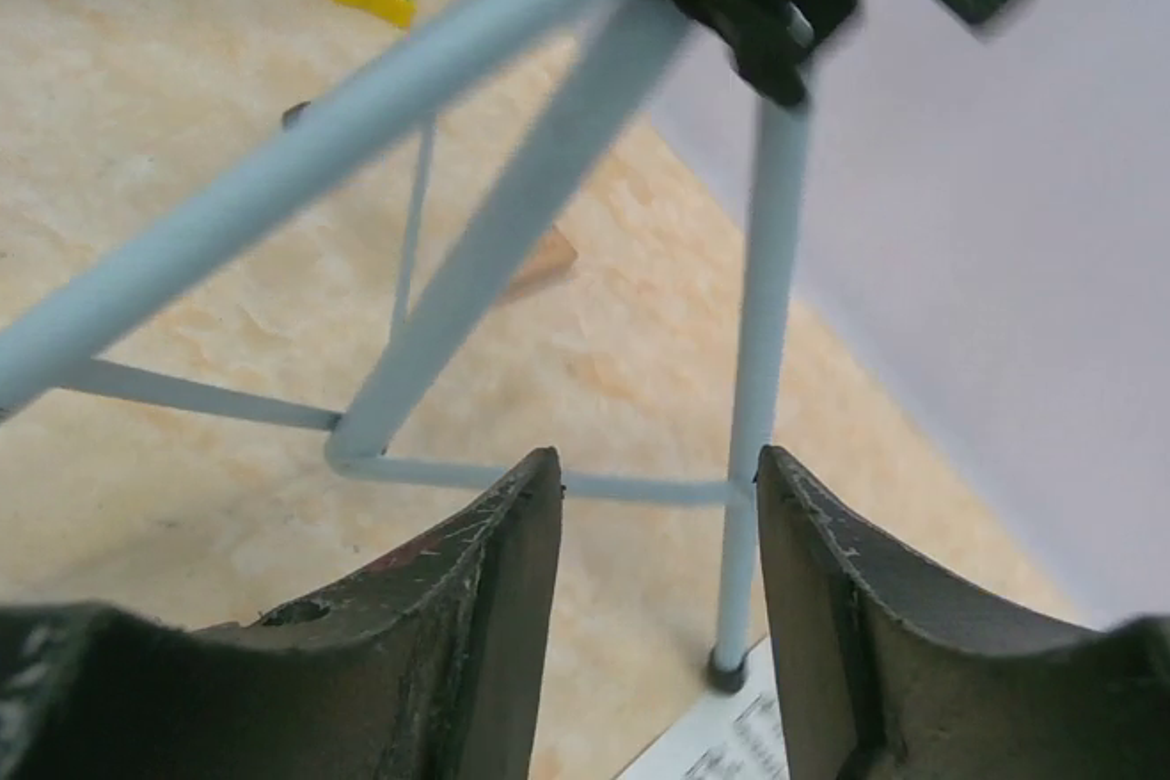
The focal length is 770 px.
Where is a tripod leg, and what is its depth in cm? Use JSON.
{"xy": [625, 61], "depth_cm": 16.8}
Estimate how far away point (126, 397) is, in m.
0.275
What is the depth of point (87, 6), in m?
0.368
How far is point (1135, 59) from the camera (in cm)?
50.6
